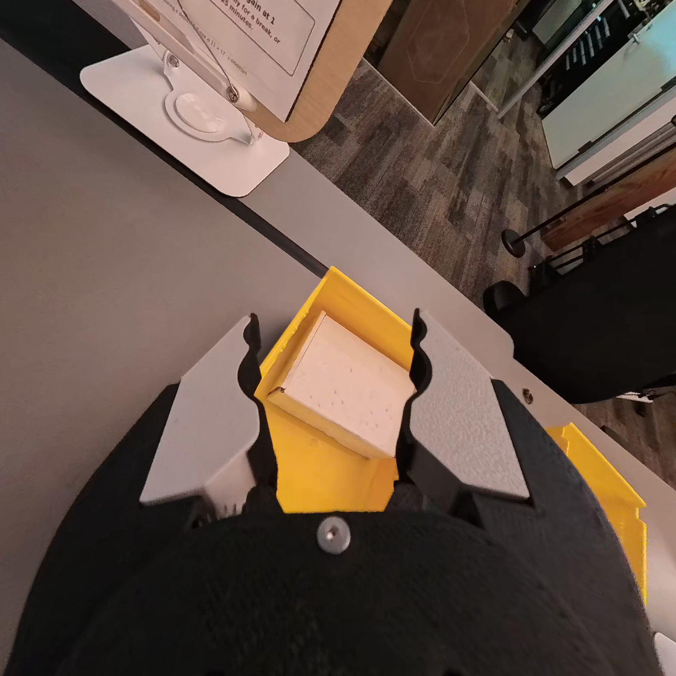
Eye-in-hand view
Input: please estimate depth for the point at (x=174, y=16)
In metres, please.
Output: approximately 0.243 metres
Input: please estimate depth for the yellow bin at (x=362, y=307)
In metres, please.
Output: approximately 0.320 metres
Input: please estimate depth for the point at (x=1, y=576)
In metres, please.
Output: approximately 0.205 metres
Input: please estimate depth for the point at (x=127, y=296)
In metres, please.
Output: approximately 0.294 metres
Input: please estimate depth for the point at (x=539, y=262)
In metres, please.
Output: approximately 2.315 metres
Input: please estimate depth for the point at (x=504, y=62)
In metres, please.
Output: approximately 3.626 metres
